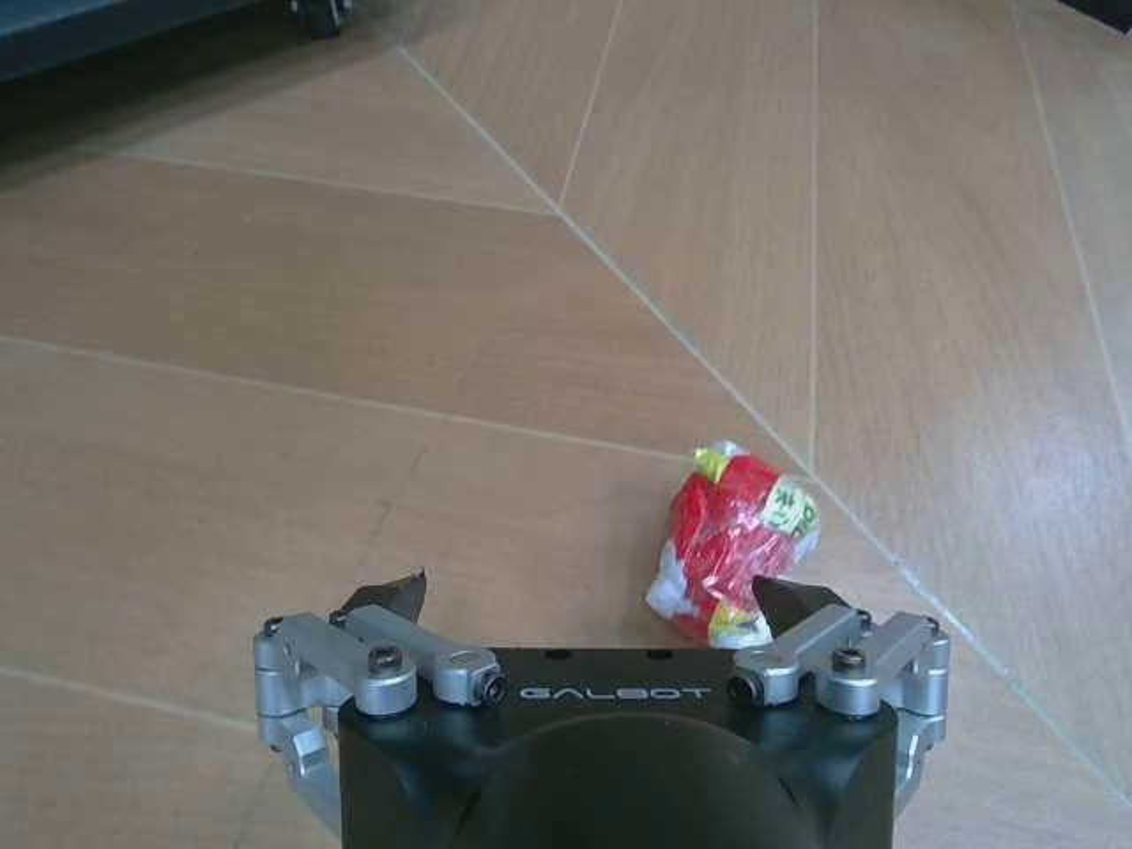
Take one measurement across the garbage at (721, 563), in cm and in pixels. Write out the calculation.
Real size ≈ 6.5 cm
Endpoints: (686, 631), (772, 468)
Apparent size = sqrt((772 - 686)^2 + (631 - 468)^2) = 184 px
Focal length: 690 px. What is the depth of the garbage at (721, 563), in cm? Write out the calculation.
Depth = focal length * real size / apparent size = 690 * 6.5 / 184 = 24.4 cm
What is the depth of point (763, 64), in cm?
45.8
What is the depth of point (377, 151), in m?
0.409
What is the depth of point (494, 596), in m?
0.271
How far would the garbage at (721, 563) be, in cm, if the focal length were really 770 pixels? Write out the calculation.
Depth = focal length * real size / apparent size = 770 * 6.5 / 184 = 27.2 cm
